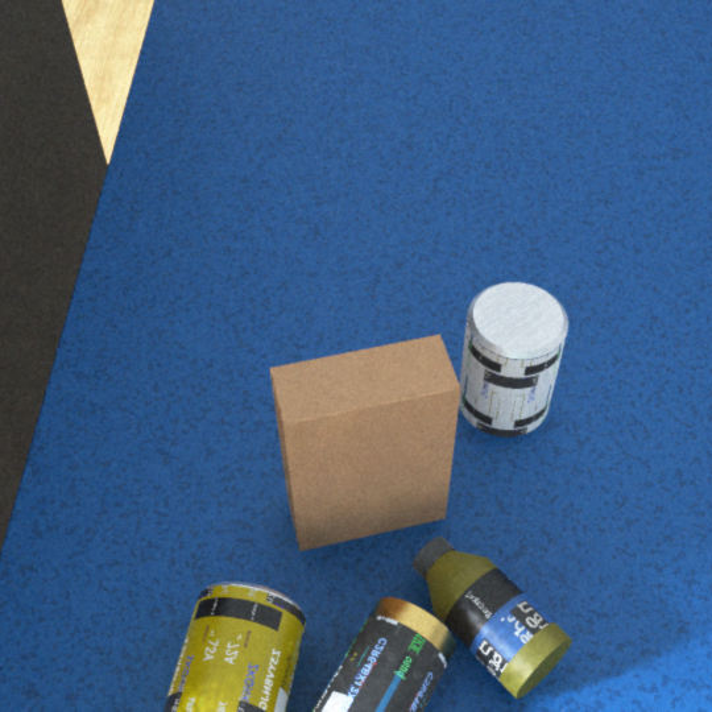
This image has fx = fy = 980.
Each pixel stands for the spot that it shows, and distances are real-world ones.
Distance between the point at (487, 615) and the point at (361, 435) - 0.15 meters
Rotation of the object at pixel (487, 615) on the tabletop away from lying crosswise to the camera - 49 degrees
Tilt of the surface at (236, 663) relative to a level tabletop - 11 degrees
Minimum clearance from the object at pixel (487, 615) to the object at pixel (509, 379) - 0.11 meters
